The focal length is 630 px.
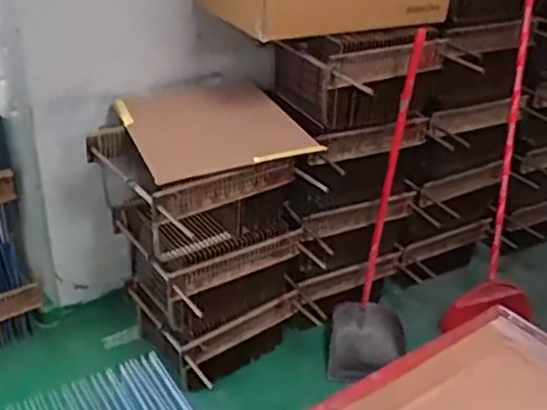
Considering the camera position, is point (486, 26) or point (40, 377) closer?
point (486, 26)

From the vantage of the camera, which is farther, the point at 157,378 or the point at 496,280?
the point at 496,280

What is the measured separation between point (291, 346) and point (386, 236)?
45.8cm

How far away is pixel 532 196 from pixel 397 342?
68.3cm

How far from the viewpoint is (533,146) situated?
2.031 m

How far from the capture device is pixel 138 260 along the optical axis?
1803 millimetres

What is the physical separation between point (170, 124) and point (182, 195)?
0.334 meters

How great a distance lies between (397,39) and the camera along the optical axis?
157.3 centimetres

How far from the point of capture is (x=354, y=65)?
1.591m

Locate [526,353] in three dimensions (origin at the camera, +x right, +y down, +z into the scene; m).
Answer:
(0.521, 0.306, 1.294)

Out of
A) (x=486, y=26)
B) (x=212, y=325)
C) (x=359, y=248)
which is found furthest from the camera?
(x=359, y=248)

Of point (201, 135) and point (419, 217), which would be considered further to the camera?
point (419, 217)

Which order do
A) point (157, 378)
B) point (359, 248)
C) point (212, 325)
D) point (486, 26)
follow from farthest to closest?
point (359, 248) → point (212, 325) → point (486, 26) → point (157, 378)

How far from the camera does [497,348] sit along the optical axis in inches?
51.42

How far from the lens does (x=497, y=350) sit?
130.2 cm

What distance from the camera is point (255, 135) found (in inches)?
68.80

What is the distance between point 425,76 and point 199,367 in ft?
3.353

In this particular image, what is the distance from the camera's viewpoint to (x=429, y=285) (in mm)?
2293

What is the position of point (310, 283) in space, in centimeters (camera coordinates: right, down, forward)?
(11.6, 24.5, 195.9)

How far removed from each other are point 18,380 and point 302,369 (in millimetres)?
902

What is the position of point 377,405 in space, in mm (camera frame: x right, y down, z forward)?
(192, 371, 1163)

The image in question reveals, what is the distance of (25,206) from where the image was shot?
1865 mm

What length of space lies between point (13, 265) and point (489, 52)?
4.916 feet
